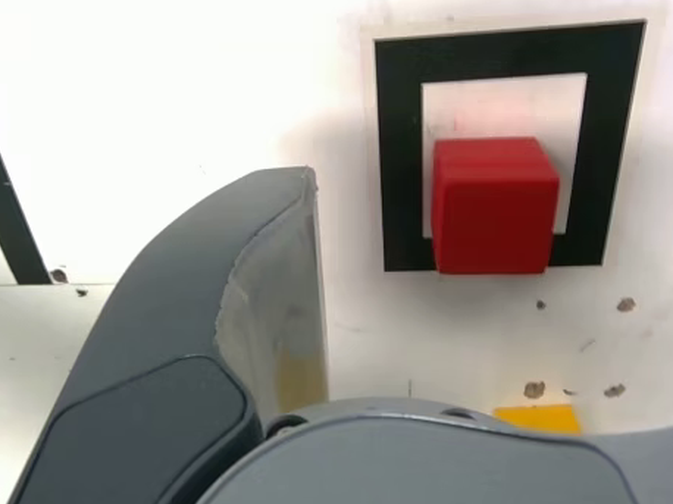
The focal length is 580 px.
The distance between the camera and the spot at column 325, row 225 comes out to 10.2 inches.
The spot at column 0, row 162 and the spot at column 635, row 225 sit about 11.1 inches from each other.
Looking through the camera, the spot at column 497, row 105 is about 8.9 inches away.
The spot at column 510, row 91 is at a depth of 8.7 inches.
